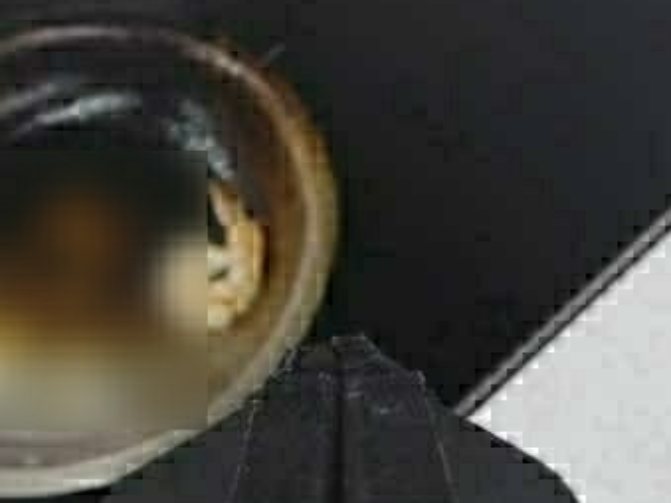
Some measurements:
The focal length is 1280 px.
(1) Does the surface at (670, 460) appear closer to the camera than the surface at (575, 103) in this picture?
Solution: Yep.
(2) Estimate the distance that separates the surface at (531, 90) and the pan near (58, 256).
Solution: About 199 mm.
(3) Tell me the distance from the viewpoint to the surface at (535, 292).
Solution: About 471 mm.
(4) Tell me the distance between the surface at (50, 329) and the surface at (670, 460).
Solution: About 233 mm.
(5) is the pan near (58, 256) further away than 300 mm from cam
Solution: Yep.
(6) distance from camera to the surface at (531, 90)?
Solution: About 515 mm.
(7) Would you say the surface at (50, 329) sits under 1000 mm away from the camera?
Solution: Yep.
